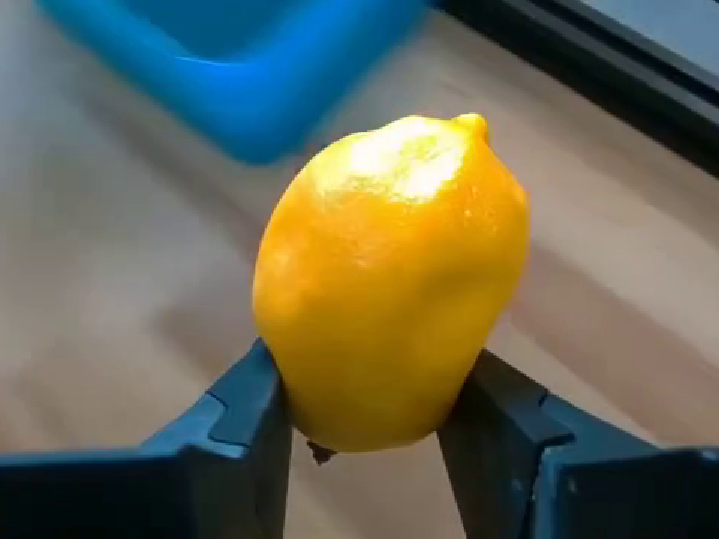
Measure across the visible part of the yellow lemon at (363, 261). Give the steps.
True size ~ 4.2 cm
Opposite edges: (273, 212), (491, 330)
Apparent size = sqrt((491 - 273)**2 + (330 - 212)**2) = 248 px
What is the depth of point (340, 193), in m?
0.077
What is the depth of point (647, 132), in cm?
19.1
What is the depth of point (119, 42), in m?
0.160
